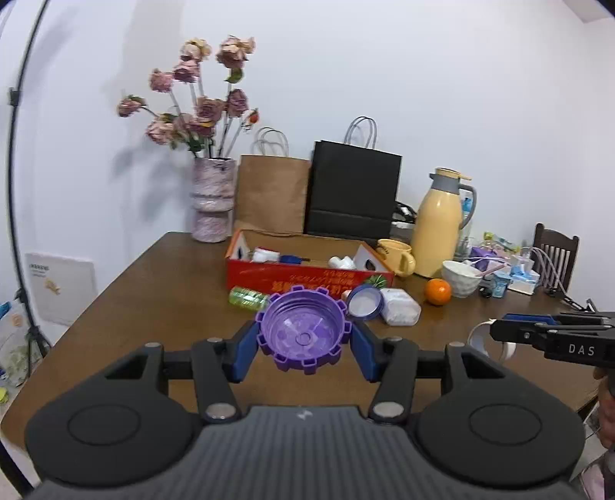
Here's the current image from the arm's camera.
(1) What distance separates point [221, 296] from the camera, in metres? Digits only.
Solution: 0.52
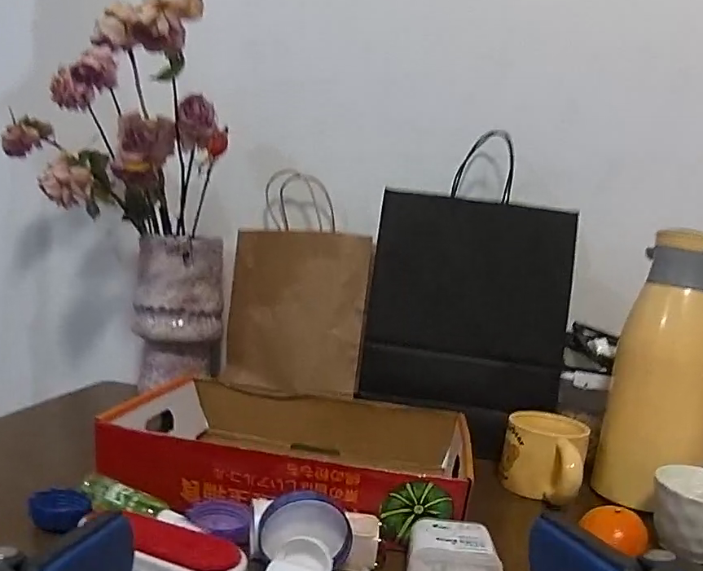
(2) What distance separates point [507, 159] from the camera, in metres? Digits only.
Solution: 0.85
